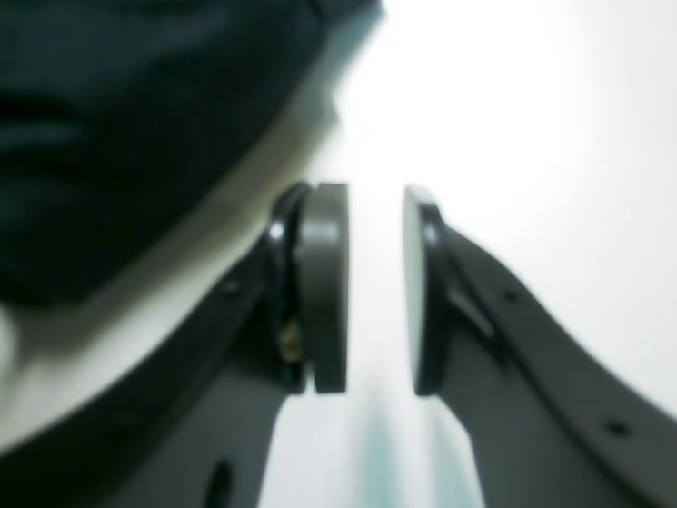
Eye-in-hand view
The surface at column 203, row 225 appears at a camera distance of 18.7 centimeters.
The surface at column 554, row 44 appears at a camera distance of 17.6 centimeters.
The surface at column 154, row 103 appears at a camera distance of 16.0 centimeters.
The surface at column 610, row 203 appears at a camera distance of 15.8 centimeters.
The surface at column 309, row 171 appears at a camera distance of 18.3 centimeters.
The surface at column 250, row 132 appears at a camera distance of 18.3 centimeters.
